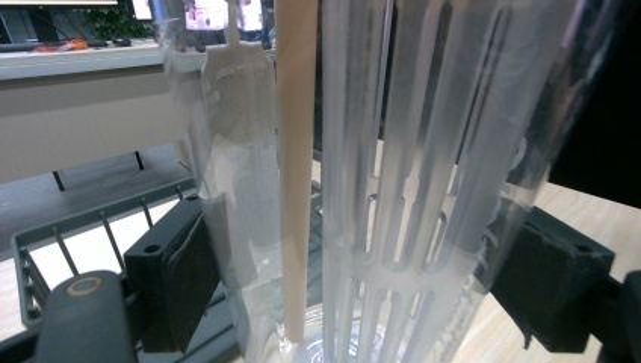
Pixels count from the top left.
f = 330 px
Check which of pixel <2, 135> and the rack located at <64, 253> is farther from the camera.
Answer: Pixel <2, 135>.
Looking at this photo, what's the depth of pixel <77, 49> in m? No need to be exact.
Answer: Around 1.4 metres.
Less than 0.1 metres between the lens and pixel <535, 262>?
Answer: Yes.
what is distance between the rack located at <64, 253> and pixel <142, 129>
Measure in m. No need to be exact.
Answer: Around 1.5 metres.
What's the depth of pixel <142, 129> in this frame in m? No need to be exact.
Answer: Around 1.5 metres.
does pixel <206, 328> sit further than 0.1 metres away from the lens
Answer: Yes.
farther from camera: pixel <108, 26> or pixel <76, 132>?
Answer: Pixel <108, 26>.
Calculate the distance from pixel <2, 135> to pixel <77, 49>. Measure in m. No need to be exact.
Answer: Around 0.4 metres.
